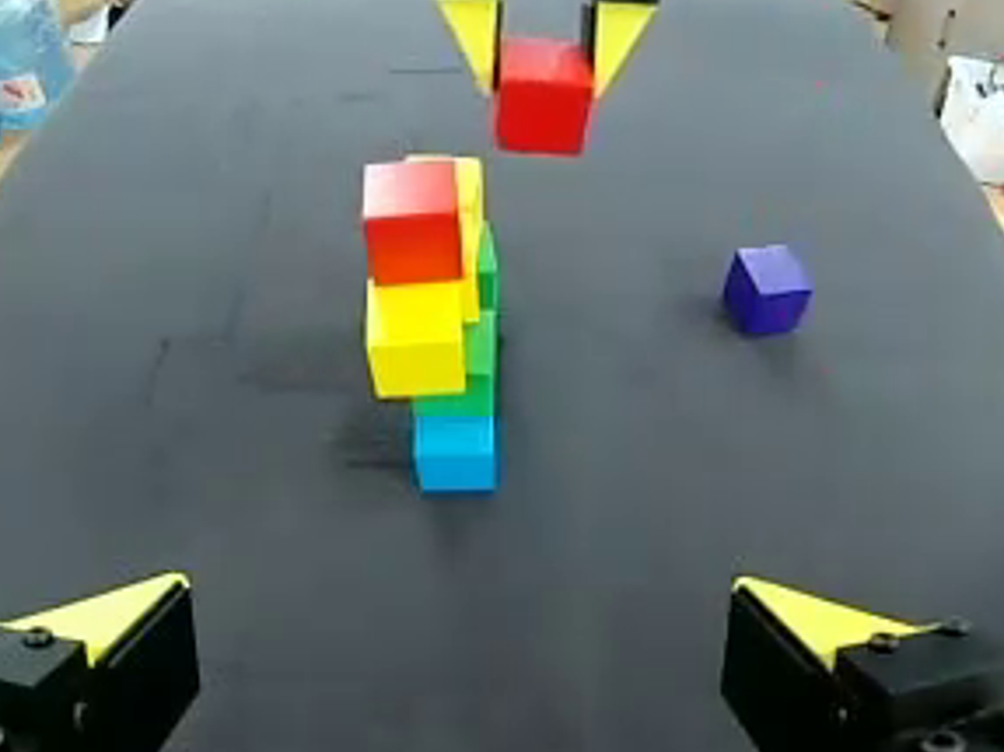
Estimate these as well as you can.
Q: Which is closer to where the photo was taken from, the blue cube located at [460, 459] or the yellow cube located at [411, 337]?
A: The yellow cube is nearer the lens.
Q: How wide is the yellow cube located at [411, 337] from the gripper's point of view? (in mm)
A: 30 millimeters, roughly.
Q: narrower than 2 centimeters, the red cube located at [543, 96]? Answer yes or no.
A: no
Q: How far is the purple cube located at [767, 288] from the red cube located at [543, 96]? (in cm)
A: They're about 15.3 centimeters apart.
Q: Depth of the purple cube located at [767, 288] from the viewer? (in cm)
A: Approximately 31.7 centimeters.
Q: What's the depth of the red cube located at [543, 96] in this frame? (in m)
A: Looks like 0.233 meters.
